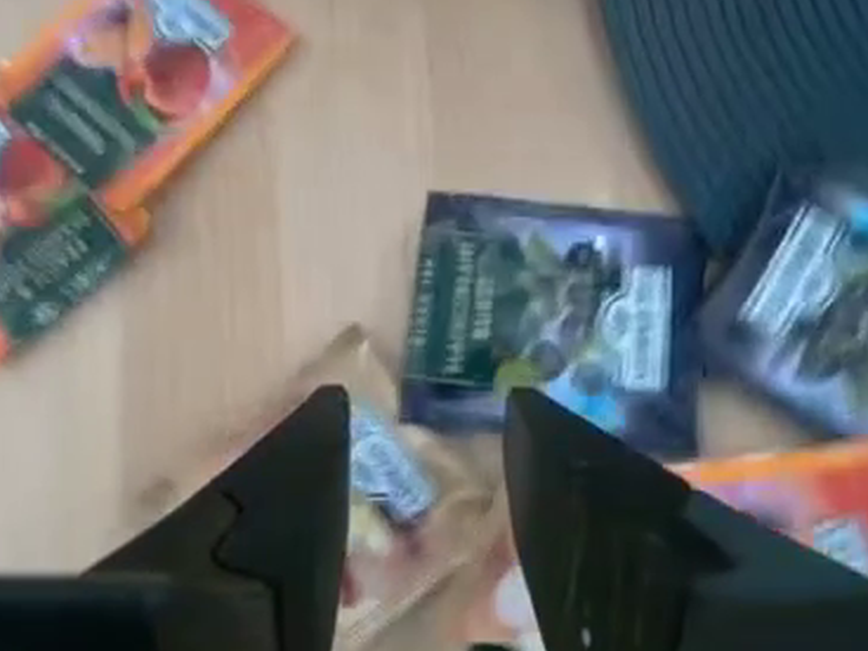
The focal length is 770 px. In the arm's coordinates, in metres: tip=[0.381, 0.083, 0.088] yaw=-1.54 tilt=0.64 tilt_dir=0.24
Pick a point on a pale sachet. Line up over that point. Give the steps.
Pale sachet: pixel (373, 454)
Where the gripper would land: (455, 476)
Error right in the image ≈ -0.021 m
Error up in the image ≈ 0.006 m
Image right, in the arm's axes = (cos(yaw), sin(yaw)) = (cos(-1.54), sin(-1.54)) = (0.031, -1.000)
Image up, in the arm's axes = (-sin(yaw), cos(yaw)) = (1.000, 0.031)
Move = error right * image right + error up * image up = -0.021 * (0.031, -1.000) + 0.006 * (1.000, 0.031) = (0.005, 0.021) m
Goal = tip + move = (0.381, 0.083) + (0.005, 0.021) = (0.386, 0.104) m
Distance to move = sqrt(0.005^2 + 0.021^2) = 0.022 m
Already lined up (within 0.02 m)? 0.022 >= 0.02, so no
